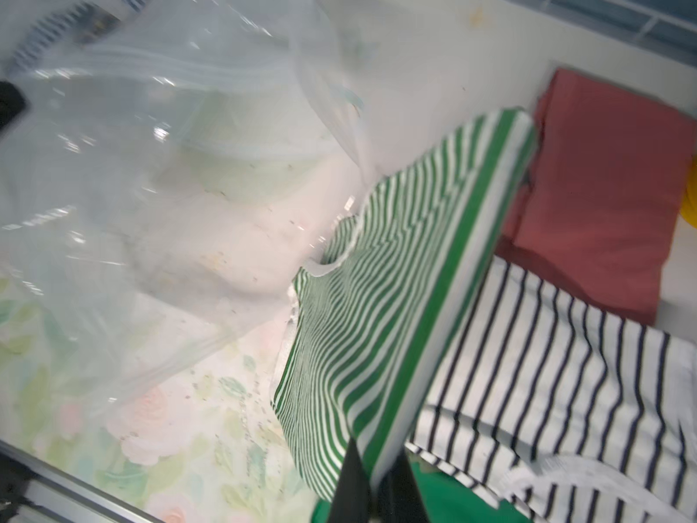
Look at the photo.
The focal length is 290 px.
distance camera the spot at pixel (385, 134)
Options: 25.3 centimetres | 17.3 centimetres | 37.0 centimetres
Answer:
37.0 centimetres
Work out whether the spot at pixel (521, 256) or the spot at pixel (198, 441) is the more distant one.
Options: the spot at pixel (198, 441) | the spot at pixel (521, 256)
Answer:
the spot at pixel (198, 441)
Could you check which is nearer to the camera, the spot at pixel (562, 471) or the spot at pixel (455, 76)?
Options: the spot at pixel (562, 471) | the spot at pixel (455, 76)
Answer:
the spot at pixel (562, 471)
what depth is the spot at pixel (169, 346) at
Options: 5.1 centimetres | 10.0 centimetres | 37.9 centimetres | 19.4 centimetres
Answer:
37.9 centimetres
What's the camera's distance to the spot at pixel (546, 92)?
Options: 32.4 centimetres | 50.1 centimetres
Answer:
32.4 centimetres
What is the direct line distance between the spot at pixel (521, 256) and the spot at pixel (385, 134)?
Options: 6.3 centimetres | 21.2 centimetres | 11.5 centimetres
Answer:
21.2 centimetres
